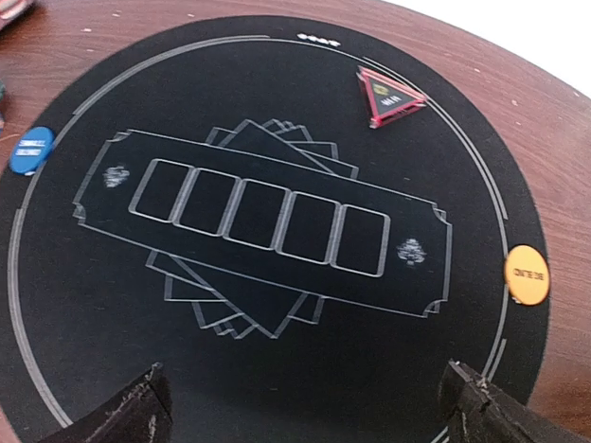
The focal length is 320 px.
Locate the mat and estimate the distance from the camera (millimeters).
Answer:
(279, 315), 186 millimeters

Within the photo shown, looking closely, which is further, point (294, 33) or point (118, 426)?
point (294, 33)

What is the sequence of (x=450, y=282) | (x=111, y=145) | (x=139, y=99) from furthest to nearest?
(x=139, y=99) → (x=111, y=145) → (x=450, y=282)

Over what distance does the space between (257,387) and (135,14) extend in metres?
0.412

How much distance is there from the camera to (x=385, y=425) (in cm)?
16.3

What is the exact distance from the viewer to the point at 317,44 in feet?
0.949

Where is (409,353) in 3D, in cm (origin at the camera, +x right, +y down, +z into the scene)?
(7.1, 8.3, 18.2)

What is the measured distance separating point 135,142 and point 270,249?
0.451 feet

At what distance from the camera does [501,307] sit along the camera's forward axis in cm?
19.7

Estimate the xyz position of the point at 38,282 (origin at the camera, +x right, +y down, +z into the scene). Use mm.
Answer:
(-184, 44, 176)

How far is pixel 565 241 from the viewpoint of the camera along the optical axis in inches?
8.96

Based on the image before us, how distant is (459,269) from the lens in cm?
20.7

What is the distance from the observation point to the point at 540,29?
1.032 feet

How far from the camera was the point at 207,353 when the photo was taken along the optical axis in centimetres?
17.3

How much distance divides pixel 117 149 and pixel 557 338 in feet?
1.274

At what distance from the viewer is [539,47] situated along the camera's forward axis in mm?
340

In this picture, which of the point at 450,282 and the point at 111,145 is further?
the point at 111,145

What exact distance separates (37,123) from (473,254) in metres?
0.396
